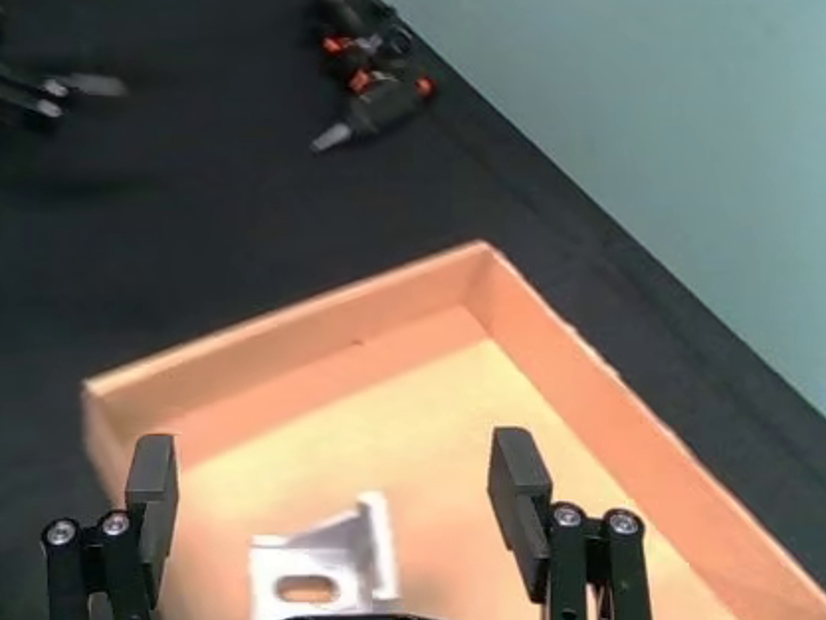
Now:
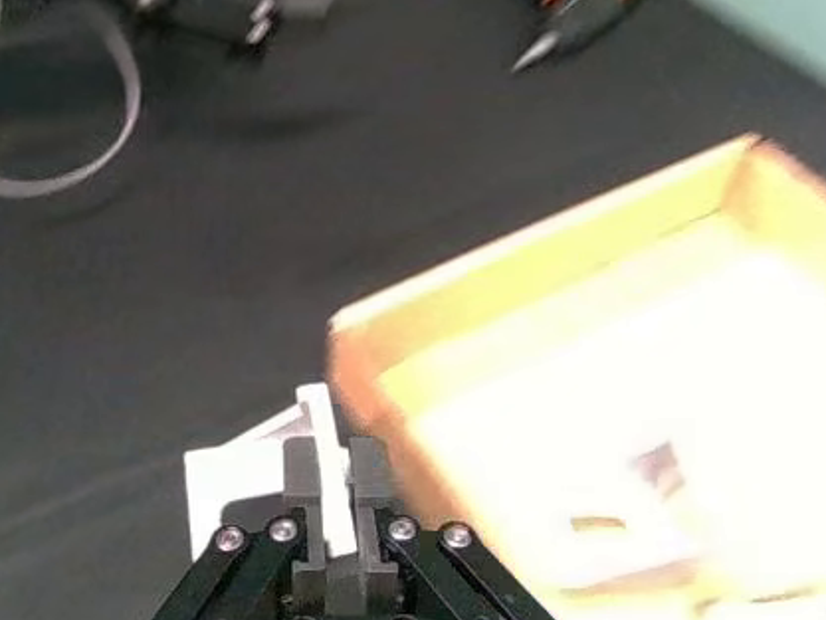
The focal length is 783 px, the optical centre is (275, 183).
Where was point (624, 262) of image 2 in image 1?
[373, 342]
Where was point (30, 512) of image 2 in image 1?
out of view
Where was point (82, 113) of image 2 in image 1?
out of view
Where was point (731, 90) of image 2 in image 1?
[496, 189]
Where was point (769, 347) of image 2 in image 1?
[481, 427]
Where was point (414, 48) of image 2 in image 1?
[224, 121]
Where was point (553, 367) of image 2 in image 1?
[292, 437]
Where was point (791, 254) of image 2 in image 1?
[512, 345]
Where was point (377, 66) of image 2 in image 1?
[185, 135]
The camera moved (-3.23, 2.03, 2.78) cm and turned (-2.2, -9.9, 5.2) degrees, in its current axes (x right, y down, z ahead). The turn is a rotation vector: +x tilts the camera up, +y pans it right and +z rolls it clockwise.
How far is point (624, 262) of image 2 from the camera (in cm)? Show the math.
Match in image 1: (373, 342)
Lens distortion: small
Corrected for the turn = (373, 342) rotated by (2.2, 9.9, -5.2) degrees = (527, 300)
Disparity in x = 527 - 624 = -97 px
Pixels from centre = 527 - 275 = 252 px
Depth = (focal length * move right - pixels from centre * move ahead) / disparity = (783 * (-3.23) - 252 * 2.78) / (-97) = (-2529.09 - 700.56) / (-97) = -3229.65 / (-97) = 33.3 cm
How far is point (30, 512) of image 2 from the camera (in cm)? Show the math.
Match in image 1: out of view, so can't triangulate
Depth: about 25.4 cm
